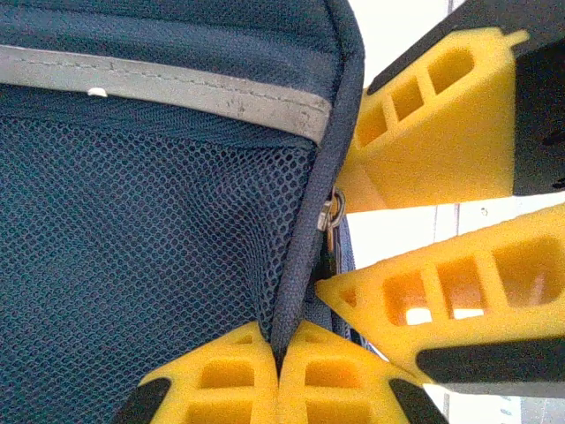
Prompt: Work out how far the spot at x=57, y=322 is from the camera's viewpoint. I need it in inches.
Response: Roughly 4.1 inches from the viewpoint.

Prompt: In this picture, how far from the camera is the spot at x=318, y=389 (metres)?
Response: Somewhere near 0.061 metres.

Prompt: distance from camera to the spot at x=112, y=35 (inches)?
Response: Approximately 3.5 inches.

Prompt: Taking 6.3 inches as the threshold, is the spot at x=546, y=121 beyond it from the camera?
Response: No.

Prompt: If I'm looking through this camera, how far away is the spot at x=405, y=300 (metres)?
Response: Maybe 0.074 metres.

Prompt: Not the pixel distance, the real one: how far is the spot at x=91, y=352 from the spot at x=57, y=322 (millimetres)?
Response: The distance is about 14 millimetres.

